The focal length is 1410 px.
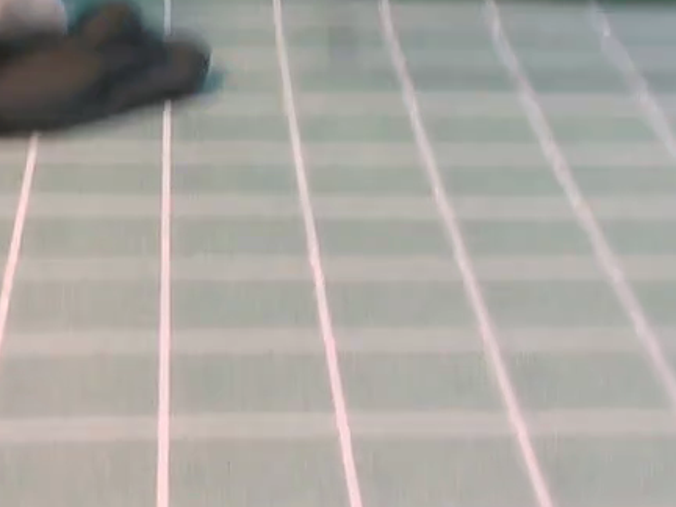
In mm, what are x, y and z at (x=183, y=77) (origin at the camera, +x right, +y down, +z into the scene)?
(-59, -67, 532)

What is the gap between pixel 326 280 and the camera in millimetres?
434

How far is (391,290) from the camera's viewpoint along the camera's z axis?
43.3 centimetres

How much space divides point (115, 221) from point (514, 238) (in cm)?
13.0

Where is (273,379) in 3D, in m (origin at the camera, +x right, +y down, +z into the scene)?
(-0.018, 0.035, 0.393)

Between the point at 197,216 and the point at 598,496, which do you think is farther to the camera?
the point at 197,216

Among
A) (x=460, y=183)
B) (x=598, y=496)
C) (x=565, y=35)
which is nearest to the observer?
(x=598, y=496)

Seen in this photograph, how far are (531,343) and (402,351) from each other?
3.8cm

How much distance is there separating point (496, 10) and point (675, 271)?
0.673 ft

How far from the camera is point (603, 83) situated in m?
0.56

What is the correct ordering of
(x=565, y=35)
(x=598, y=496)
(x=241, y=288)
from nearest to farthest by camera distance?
(x=598, y=496)
(x=241, y=288)
(x=565, y=35)

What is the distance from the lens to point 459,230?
463 mm

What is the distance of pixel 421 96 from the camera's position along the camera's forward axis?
545 mm

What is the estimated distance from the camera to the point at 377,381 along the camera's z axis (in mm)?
394

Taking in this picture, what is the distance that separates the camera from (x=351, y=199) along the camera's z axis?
1.562 feet

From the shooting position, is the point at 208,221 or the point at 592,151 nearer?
the point at 208,221

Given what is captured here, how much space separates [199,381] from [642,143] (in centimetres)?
21.5

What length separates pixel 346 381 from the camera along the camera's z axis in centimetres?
39.4

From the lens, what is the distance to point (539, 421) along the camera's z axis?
1.261 feet

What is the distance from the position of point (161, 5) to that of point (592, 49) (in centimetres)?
18.4

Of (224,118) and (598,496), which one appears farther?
(224,118)

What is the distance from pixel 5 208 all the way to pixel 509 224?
166 mm

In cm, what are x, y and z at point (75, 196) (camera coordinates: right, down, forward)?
(-8.7, -1.9, 46.8)
